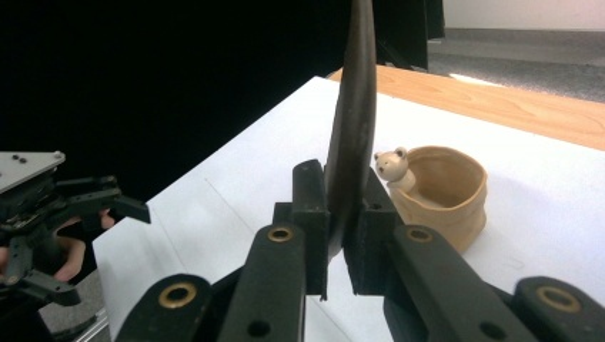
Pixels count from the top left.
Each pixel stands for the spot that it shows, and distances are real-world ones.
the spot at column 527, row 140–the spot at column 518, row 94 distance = 121 millimeters.
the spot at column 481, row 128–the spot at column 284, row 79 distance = 938 millimeters.
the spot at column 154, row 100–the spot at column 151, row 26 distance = 199 millimeters.
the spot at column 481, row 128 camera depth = 380 millimeters.
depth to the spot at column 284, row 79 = 1216 millimeters.
